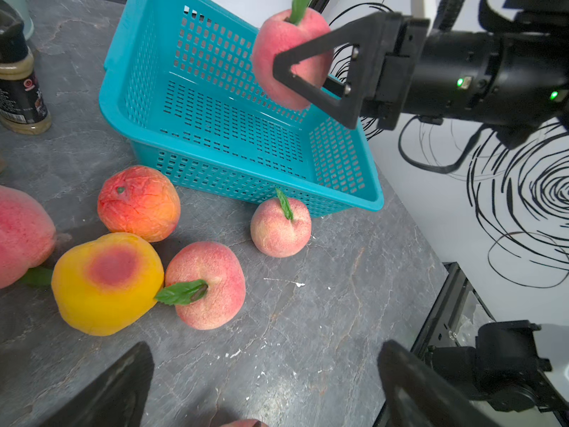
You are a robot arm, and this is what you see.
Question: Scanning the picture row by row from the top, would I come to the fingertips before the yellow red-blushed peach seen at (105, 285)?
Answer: No.

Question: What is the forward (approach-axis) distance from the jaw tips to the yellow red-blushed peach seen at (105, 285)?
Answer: About 7.0 centimeters along the axis.

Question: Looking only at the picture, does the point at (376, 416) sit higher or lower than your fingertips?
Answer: In the picture, the point at (376, 416) appears lower than the fingertips.

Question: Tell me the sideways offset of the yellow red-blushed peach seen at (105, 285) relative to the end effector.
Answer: Best guess: 11.4 centimeters left.

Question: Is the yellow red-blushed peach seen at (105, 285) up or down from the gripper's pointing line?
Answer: Move the gripper down.

